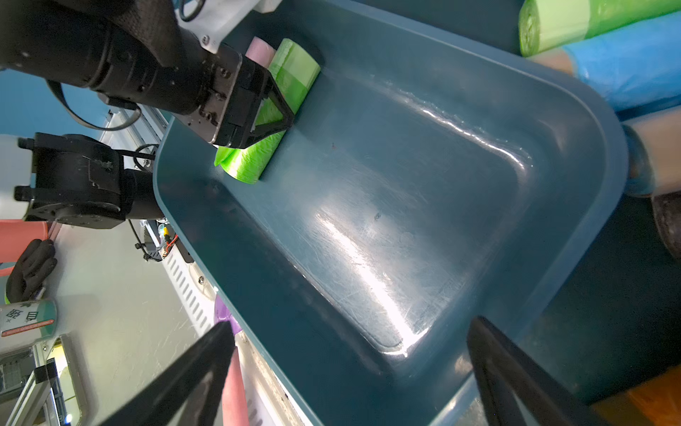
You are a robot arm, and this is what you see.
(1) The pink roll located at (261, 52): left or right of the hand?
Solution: For the pink roll located at (261, 52), it's left.
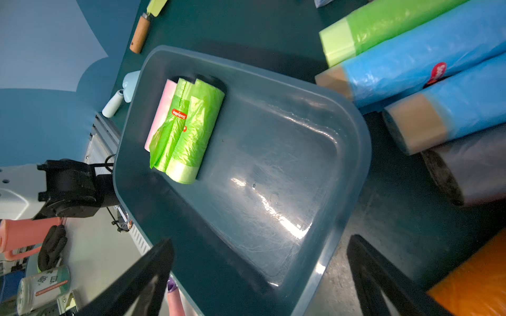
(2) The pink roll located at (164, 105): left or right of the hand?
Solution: For the pink roll located at (164, 105), it's left.
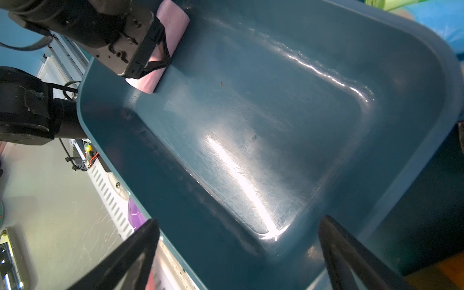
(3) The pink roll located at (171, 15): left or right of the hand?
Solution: For the pink roll located at (171, 15), it's left.
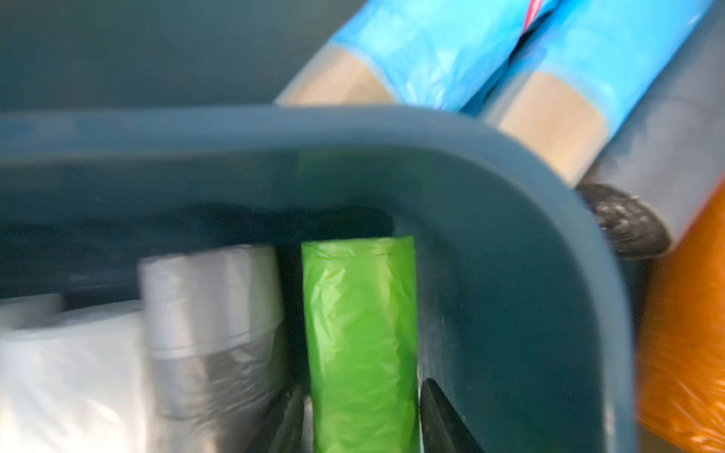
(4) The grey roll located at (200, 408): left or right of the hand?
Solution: For the grey roll located at (200, 408), it's left.
